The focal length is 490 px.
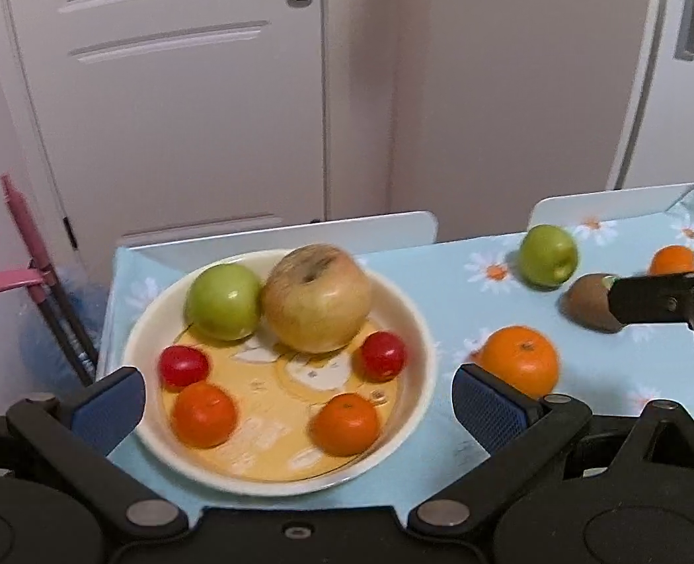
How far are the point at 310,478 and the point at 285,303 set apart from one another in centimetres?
10.8

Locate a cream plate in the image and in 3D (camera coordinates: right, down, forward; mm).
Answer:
[410,323], at (43, 28, 334)

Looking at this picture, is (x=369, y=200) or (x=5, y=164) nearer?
(x=5, y=164)

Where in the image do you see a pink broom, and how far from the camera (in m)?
[25, 224], 0.419 m

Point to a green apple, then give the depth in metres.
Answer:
(548, 256), 0.385 metres

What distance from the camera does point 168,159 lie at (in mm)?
1212

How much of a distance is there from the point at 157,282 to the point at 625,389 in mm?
371

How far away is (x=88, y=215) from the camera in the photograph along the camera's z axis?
124.8 cm

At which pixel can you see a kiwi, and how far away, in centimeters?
[588,300], 36.3 centimeters

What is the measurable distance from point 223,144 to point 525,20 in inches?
33.15

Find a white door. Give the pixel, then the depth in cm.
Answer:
(172, 32), 100.1 cm

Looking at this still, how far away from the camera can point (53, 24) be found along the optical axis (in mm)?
891

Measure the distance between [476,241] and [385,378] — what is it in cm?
19.2

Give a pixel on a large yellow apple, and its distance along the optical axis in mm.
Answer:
(318,297), 303 mm

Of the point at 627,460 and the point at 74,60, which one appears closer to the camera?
the point at 627,460

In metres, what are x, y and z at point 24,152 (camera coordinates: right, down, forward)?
(-0.839, -0.335, 1.060)

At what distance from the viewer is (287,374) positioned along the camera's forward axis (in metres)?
0.33

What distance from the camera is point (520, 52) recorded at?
2.236 ft

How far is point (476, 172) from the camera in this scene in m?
0.92

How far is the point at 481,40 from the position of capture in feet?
2.56

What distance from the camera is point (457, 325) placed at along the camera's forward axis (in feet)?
1.24

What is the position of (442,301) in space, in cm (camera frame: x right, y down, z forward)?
(7.7, 1.6, 39.6)

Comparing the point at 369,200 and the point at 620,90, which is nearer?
the point at 620,90
